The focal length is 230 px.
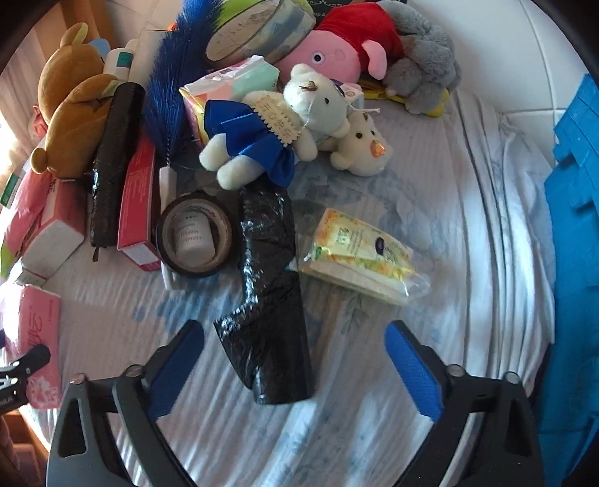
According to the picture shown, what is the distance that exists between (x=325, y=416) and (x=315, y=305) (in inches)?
2.73

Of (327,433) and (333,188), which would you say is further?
(333,188)

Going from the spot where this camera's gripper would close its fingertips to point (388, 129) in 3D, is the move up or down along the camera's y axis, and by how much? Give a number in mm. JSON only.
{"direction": "up", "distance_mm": 165}

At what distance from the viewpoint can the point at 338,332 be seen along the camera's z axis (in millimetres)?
130

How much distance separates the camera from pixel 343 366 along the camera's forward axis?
122 mm

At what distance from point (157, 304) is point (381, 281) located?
0.461 feet

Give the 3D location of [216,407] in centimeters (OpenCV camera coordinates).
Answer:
(-4.7, 9.0, 10.8)

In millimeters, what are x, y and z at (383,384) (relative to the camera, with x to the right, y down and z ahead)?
(53, 79, 117)

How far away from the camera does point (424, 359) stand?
73 mm

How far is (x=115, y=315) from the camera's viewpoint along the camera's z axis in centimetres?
12.0

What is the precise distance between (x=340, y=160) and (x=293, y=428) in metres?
0.184

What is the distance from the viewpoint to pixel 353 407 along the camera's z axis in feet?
0.367

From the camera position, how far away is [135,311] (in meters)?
0.123

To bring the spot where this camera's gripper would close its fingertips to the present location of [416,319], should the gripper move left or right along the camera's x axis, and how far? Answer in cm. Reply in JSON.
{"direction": "right", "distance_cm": 7.9}

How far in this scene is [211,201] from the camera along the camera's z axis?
132 millimetres

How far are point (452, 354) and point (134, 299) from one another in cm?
22.1

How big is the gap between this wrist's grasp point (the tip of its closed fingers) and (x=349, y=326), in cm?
3.2

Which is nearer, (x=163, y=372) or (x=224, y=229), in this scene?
(x=163, y=372)

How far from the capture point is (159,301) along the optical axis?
0.420 ft

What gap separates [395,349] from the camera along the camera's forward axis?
0.322ft

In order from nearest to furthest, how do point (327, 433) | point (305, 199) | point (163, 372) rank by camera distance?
point (163, 372) → point (327, 433) → point (305, 199)

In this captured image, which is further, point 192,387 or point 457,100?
point 457,100

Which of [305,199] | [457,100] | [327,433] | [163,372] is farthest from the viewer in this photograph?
[457,100]

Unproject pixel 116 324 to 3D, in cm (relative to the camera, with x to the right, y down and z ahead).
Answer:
(-12.3, 4.8, 11.8)

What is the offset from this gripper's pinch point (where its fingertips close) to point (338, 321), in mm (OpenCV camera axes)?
(24, 4, 4)

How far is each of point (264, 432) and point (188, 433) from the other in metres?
0.048
